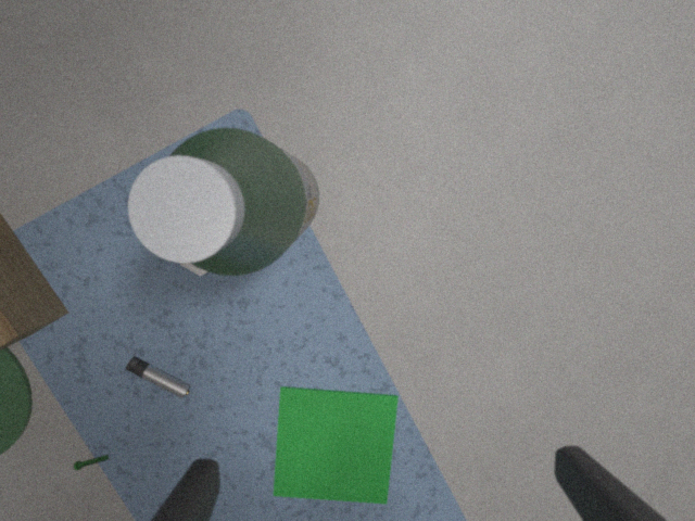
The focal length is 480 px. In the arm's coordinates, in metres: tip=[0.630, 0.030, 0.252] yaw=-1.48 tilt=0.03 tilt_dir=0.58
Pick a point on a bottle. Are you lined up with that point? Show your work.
Bottle: pixel (212, 204)
Where the gripper would land: (359, 285)
Offset right in the picture: about -0.046 m
Offset up in the picture: about 0.062 m
Picture right, in the arm's axes = (cos(yaw), sin(yaw)) = (cos(-1.48), sin(-1.48)) = (0.091, -0.996)
Picture up, in the arm's axes = (-sin(yaw), cos(yaw)) = (0.996, 0.091)
Move = offset right * picture right + offset up * picture up = -0.046 * (0.091, -0.996) + 0.062 * (0.996, 0.091) = (0.058, 0.051) m
Target = tip + move = (0.630, 0.030) + (0.058, 0.051) = (0.688, 0.081) m
Length of the move = sqrt(0.058^2 + 0.051^2) = 0.077 m
Lined up (within 0.02 m)? 0.077 >= 0.02, so no
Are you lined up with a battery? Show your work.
Battery: pixel (158, 377)
Where the gripper would land: (359, 285)
Offset right in the picture: about -0.139 m
Offset up in the picture: about -0.059 m
Picture right, in the arm's axes = (cos(yaw), sin(yaw)) = (cos(-1.48), sin(-1.48)) = (0.091, -0.996)
Picture up, in the arm's axes = (-sin(yaw), cos(yaw)) = (0.996, 0.091)
Move = offset right * picture right + offset up * picture up = -0.139 * (0.091, -0.996) + (-0.059) * (0.996, 0.091) = (-0.071, 0.133) m
Target = tip + move = (0.630, 0.030) + (-0.071, 0.133) = (0.559, 0.163) m
Length of the move = sqrt((-0.071)^2 + 0.133^2) = 0.151 m
Lined up (within 0.02 m)? 0.151 >= 0.02, so no
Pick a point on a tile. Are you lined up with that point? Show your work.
Tile: pixel (335, 445)
Where the gripper would land: (359, 285)
Offset right in the picture: about -0.020 m
Offset up in the picture: about -0.116 m
Picture right, in the arm's axes = (cos(yaw), sin(yaw)) = (cos(-1.48), sin(-1.48)) = (0.091, -0.996)
Picture up, in the arm's axes = (-sin(yaw), cos(yaw)) = (0.996, 0.091)
Move = offset right * picture right + offset up * picture up = -0.020 * (0.091, -0.996) + (-0.116) * (0.996, 0.091) = (-0.117, 0.009) m
Target = tip + move = (0.630, 0.030) + (-0.117, 0.009) = (0.513, 0.039) m
Length of the move = sqrt((-0.117)^2 + 0.009^2) = 0.117 m
Lined up (within 0.02 m)? 0.117 >= 0.02, so no
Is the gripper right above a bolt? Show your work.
Bolt: pixel (89, 461)
Where the gripper would land: (359, 285)
Offset right in the picture: about -0.195 m
Offset up in the picture: about -0.123 m
Picture right, in the arm's axes = (cos(yaw), sin(yaw)) = (cos(-1.48), sin(-1.48)) = (0.091, -0.996)
Picture up, in the arm's axes = (-sin(yaw), cos(yaw)) = (0.996, 0.091)
Move = offset right * picture right + offset up * picture up = -0.195 * (0.091, -0.996) + (-0.123) * (0.996, 0.091) = (-0.140, 0.183) m
Target = tip + move = (0.630, 0.030) + (-0.140, 0.183) = (0.490, 0.213) m
Length of the move = sqrt((-0.140)^2 + 0.183^2) = 0.230 m
Lined up (within 0.02 m)? 0.230 >= 0.02, so no
